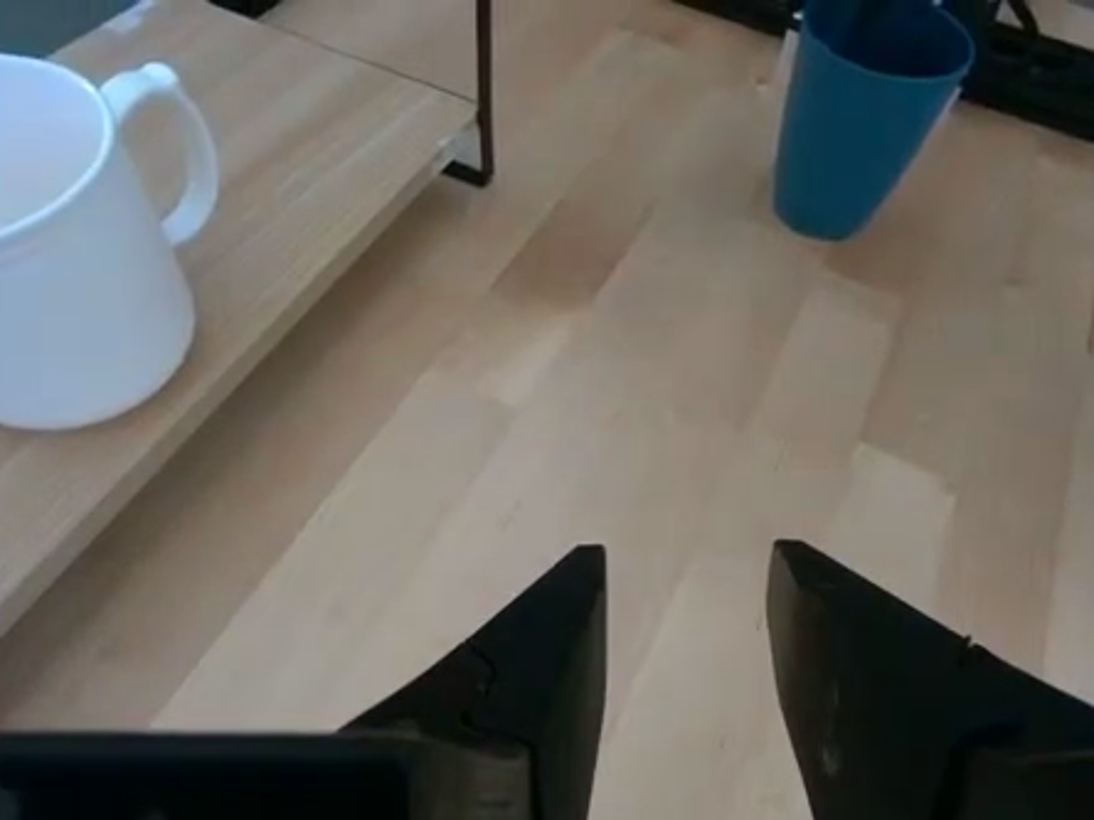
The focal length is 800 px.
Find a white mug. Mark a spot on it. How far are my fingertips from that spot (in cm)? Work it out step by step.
Where the fingertips would meet: at (674, 593), depth ≈ 11.0 cm
White mug: at (16, 235), depth ≈ 20.7 cm
Forward = object depth − fingertip depth = 20.7 − 11.0 = 9.7 cm
Right of the fingertips ≈ -16.3 cm
Down from the fingertips ≈ -7.6 cm
Total distance = √(forward² + right² + down²) = √(9.7² + (-16.3)² + (-7.6)²) = 20.4 cm
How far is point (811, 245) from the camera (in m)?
0.443
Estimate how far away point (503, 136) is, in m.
0.468
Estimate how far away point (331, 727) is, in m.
0.274
